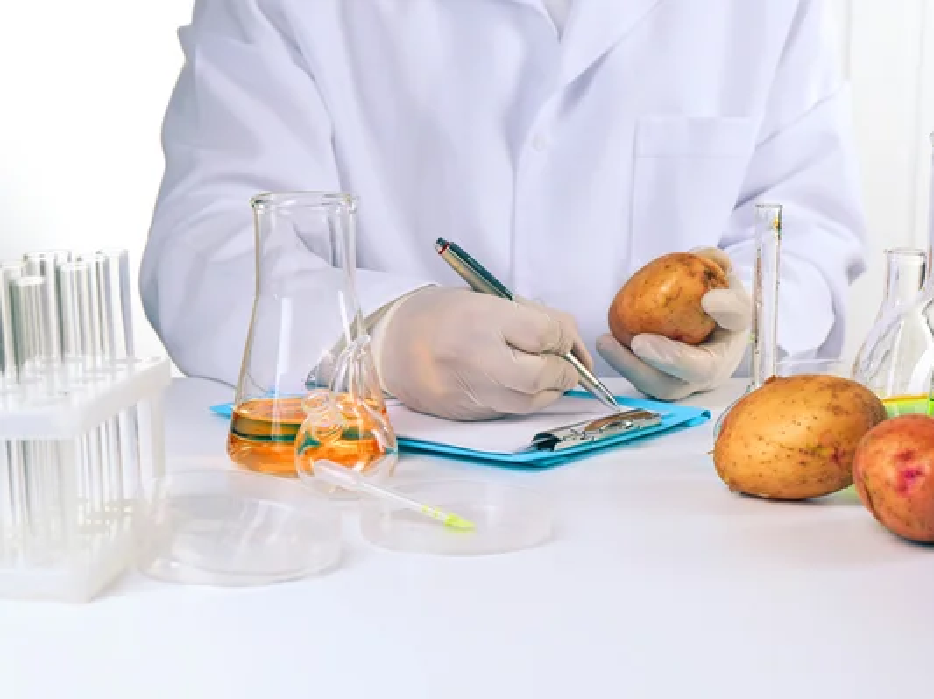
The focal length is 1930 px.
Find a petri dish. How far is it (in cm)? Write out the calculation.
Position in the image: (235, 529)
Endpoints: (137, 528), (340, 533)
Size in pixels = √((340 - 137)² + (533 - 528)²) = 203 px
Real size ≈ 9.8 cm
Distance from the camera = focal length × real size / size in pixels = 1930 × 9.8 / 203 = 93.2 cm
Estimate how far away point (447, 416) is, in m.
1.161
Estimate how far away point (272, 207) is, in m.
1.030
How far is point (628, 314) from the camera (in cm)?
126.0
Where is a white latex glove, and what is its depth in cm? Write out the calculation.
Position in the image: (475, 354)
Endpoints: (374, 349), (593, 361)
Size in pixels = √((593 - 374)² + (361 - 349)²) = 219 px
Real size ≈ 13.1 cm
Distance from the camera = focal length × real size / size in pixels = 1930 × 13.1 / 219 = 115.4 cm
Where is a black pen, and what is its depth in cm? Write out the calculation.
Position in the image: (500, 289)
Endpoints: (438, 239), (621, 410)
Size in pixels = √((621 - 438)² + (410 - 239)²) = 250 px
Real size ≈ 15.2 cm
Distance from the camera = focal length × real size / size in pixels = 1930 × 15.2 / 250 = 117.3 cm
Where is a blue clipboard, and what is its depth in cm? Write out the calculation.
Position in the image: (556, 437)
Endpoints: (212, 412), (710, 416)
Size in pixels = √((710 - 212)² + (416 - 412)²) = 498 px
Real size ≈ 28.8 cm
Distance from the camera = focal length × real size / size in pixels = 1930 × 28.8 / 498 = 111.6 cm
